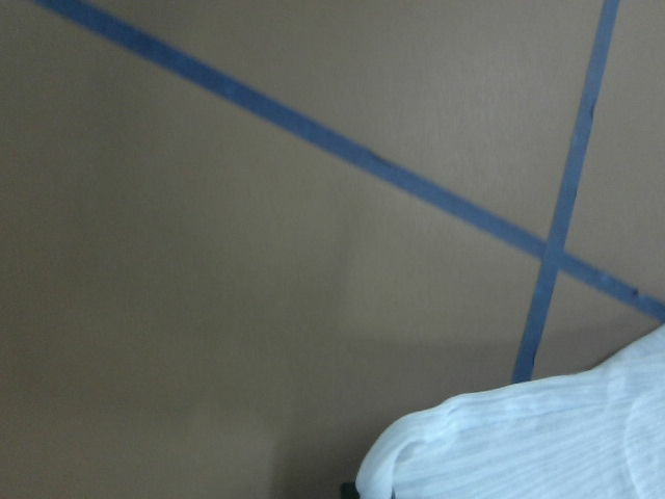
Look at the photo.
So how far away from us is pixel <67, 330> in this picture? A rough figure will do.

Roughly 169 millimeters.

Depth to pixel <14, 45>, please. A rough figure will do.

Roughly 180 millimeters.

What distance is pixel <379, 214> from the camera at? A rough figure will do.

Roughly 207 millimeters.

